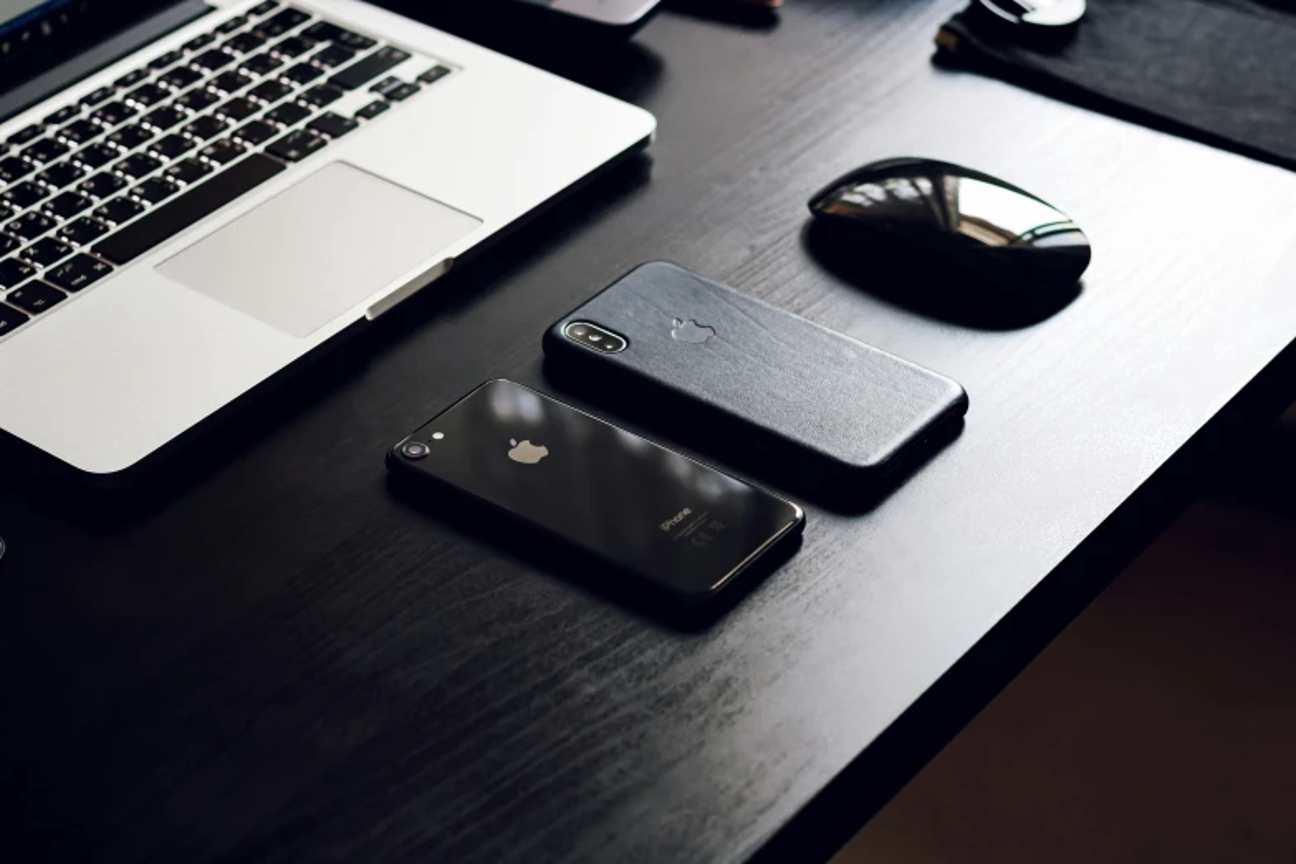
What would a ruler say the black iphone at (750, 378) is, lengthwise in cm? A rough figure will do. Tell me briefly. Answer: Approximately 13 cm.
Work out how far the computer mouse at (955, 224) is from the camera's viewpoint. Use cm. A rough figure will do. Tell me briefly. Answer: About 78 cm from the camera.
